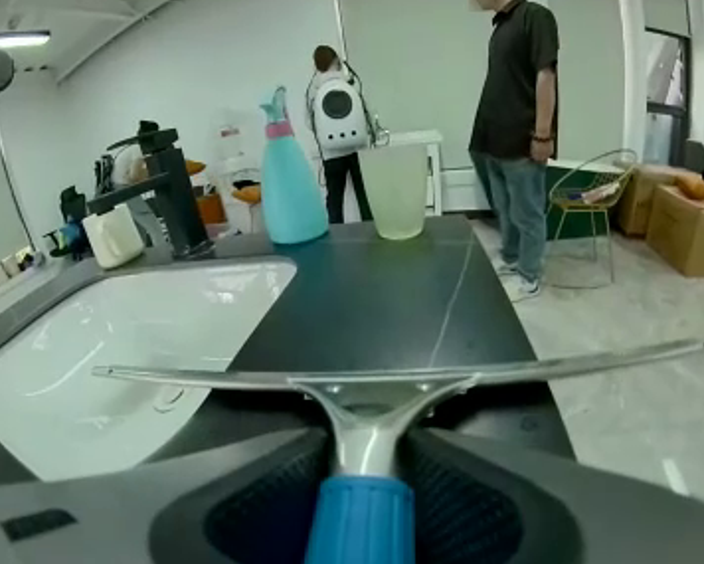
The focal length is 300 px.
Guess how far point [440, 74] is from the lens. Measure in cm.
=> 217.2cm
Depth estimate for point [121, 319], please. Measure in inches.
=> 16.1in
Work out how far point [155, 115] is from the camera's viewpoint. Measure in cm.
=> 277.9cm
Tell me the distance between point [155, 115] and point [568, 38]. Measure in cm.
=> 414.4cm
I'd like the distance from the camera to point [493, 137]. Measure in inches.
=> 44.7in
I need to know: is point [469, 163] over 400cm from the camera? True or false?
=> false
